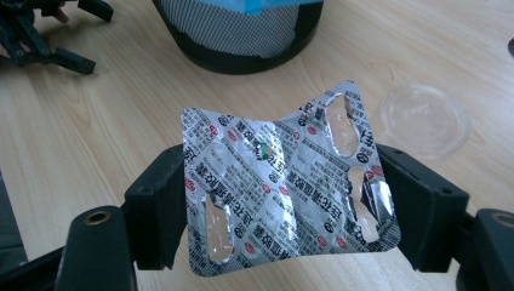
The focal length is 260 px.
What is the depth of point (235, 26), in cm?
24.6
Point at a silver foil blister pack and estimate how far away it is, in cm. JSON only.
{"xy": [272, 212], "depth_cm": 8.2}
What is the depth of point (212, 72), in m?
0.306
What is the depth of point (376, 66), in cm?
28.6
